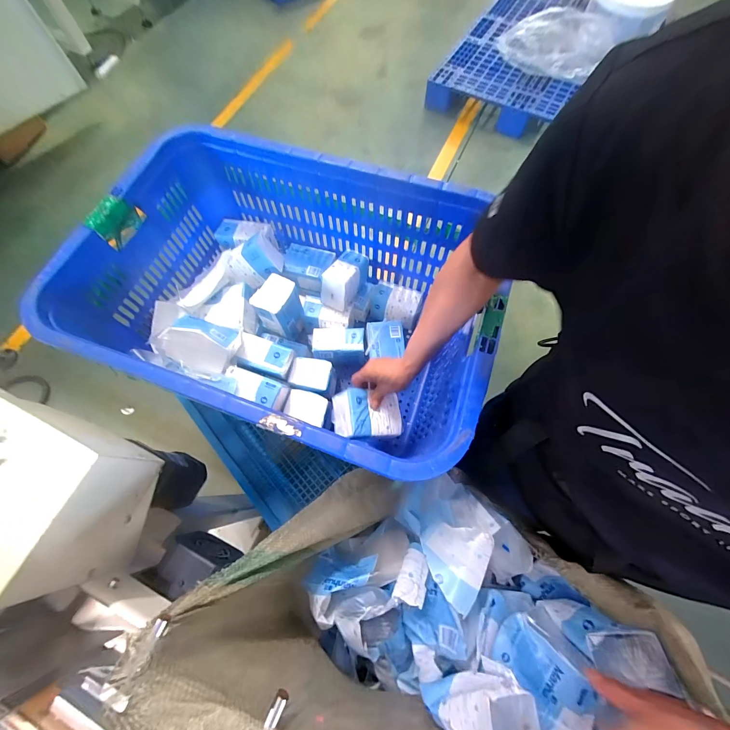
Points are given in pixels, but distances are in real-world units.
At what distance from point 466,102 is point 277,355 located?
2049 millimetres

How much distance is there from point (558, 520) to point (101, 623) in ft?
1.795

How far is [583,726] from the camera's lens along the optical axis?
0.384 m

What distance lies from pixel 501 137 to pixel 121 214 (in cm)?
205.1

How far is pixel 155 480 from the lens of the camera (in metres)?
0.430

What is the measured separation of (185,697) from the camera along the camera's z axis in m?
0.276

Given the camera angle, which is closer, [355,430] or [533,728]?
[533,728]

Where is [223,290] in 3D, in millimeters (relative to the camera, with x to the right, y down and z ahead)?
(-324, -172, 743)

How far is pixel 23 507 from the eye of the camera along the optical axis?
31.8cm

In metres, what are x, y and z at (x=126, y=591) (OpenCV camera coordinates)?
(-0.294, 0.280, 0.399)

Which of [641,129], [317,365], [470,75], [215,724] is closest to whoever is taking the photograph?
[641,129]

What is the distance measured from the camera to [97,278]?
1.923ft

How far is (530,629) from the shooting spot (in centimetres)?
41.8

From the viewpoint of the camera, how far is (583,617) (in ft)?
1.405

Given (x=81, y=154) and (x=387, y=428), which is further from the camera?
(x=81, y=154)

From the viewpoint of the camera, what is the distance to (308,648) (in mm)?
462

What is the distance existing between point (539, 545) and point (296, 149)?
79.4 cm

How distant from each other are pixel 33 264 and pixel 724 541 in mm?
2660

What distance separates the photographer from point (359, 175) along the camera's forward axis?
1.960ft

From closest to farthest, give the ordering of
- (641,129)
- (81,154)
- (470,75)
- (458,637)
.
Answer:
(641,129) → (458,637) → (81,154) → (470,75)

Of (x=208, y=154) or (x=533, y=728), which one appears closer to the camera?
(x=533, y=728)

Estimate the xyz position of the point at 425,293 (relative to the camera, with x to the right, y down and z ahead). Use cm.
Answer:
(15.1, -17.7, 80.4)

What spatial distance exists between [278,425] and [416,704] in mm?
415
